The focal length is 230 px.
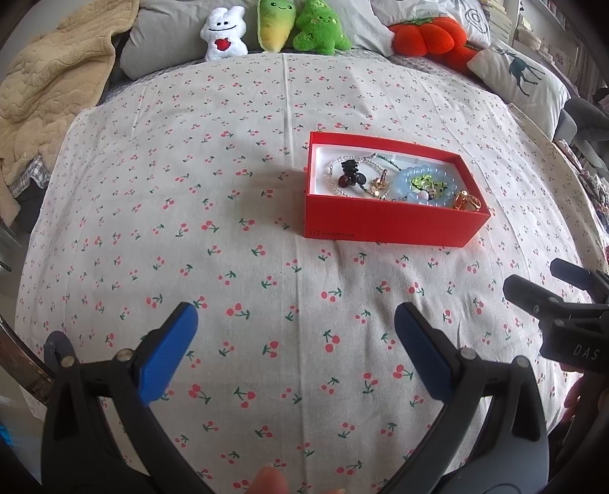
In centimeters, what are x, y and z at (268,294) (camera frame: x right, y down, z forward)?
(-2.1, 4.4, 18.3)

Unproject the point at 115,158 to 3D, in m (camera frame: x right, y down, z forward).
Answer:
(-0.303, -0.137, 0.294)

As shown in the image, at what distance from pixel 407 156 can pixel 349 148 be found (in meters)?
0.07

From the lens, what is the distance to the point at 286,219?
220mm

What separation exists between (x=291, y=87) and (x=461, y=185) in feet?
1.02

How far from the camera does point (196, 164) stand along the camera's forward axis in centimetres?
26.4

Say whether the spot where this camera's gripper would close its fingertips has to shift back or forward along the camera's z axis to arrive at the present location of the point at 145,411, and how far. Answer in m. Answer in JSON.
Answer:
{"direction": "back", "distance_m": 0.091}

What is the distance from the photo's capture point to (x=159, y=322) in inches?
6.53

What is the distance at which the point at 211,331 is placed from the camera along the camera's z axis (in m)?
0.17

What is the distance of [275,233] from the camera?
211mm

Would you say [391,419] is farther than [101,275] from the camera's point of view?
No

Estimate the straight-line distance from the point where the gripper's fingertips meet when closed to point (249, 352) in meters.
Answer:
0.07

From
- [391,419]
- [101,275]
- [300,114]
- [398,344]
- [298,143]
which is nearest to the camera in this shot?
[391,419]

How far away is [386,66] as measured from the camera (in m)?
0.39

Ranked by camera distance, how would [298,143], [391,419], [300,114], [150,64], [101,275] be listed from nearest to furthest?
[391,419], [101,275], [298,143], [300,114], [150,64]

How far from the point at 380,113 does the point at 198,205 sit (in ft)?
1.02

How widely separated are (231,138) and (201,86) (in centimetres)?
18.4

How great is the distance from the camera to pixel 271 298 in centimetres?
18.2

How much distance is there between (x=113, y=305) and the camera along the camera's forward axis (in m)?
0.17

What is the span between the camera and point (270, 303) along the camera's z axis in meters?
0.18

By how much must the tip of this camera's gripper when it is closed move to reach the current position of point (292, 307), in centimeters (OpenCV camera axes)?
(-0.2, 1.9, 4.8)

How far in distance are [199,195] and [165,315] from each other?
129mm

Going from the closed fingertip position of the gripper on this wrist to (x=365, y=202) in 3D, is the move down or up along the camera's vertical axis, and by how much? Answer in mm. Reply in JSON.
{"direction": "up", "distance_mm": 62}

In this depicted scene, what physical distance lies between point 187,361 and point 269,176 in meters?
0.20

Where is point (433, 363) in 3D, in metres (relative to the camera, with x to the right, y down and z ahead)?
(0.050, 0.045, 0.065)

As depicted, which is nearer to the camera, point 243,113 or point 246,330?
point 246,330

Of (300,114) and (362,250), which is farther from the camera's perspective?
(300,114)
